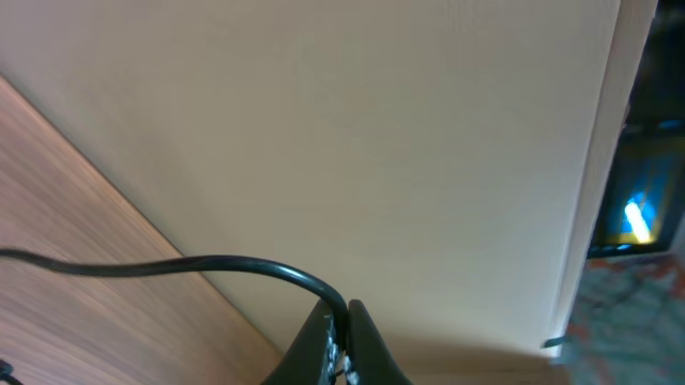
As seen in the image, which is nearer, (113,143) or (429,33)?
(429,33)

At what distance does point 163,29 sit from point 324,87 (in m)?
0.209

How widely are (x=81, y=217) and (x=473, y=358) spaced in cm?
99.0

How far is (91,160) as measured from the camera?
1.879 feet

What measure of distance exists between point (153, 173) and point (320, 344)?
0.612m

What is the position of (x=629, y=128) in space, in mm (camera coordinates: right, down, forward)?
(1757, -397, 2105)

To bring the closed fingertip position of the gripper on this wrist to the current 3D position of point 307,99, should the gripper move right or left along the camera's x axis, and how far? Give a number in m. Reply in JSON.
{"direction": "left", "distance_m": 0.047}

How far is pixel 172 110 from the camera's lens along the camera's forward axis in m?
0.499

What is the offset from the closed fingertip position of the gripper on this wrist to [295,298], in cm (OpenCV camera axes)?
(-11.3, 21.9, 73.5)

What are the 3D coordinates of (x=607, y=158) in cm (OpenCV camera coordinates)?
(38.3, -5.0, 49.8)

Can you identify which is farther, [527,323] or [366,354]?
[527,323]

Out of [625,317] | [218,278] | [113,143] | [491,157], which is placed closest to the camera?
[491,157]

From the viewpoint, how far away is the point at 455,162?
0.522 m

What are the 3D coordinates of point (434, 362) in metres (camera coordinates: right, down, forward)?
(0.263, 0.489, 1.002)

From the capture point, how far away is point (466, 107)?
0.460 metres

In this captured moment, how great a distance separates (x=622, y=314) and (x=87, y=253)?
9.911ft

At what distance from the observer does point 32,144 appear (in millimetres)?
493

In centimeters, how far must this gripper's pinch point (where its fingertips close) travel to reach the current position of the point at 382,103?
40.4

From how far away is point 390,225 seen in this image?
628 mm

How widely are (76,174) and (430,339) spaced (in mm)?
859

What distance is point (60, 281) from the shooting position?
0.497 m

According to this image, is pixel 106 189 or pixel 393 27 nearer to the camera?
pixel 393 27

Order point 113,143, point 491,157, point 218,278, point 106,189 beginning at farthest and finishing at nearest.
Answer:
point 218,278, point 106,189, point 113,143, point 491,157

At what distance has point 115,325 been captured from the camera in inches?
22.09

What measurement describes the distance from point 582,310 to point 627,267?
0.531 metres

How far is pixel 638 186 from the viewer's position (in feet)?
7.712

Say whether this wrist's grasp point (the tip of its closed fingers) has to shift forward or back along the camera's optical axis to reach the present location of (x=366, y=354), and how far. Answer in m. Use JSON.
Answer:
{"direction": "back", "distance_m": 0.032}
